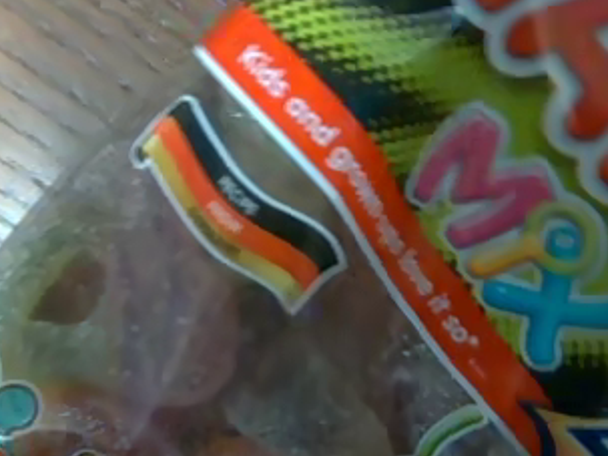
[INFO] depth at the surface at (526,358) (mm): 79
[INFO] bag in view: true
[INFO] the surface at (308,193) camera distance (mm): 77
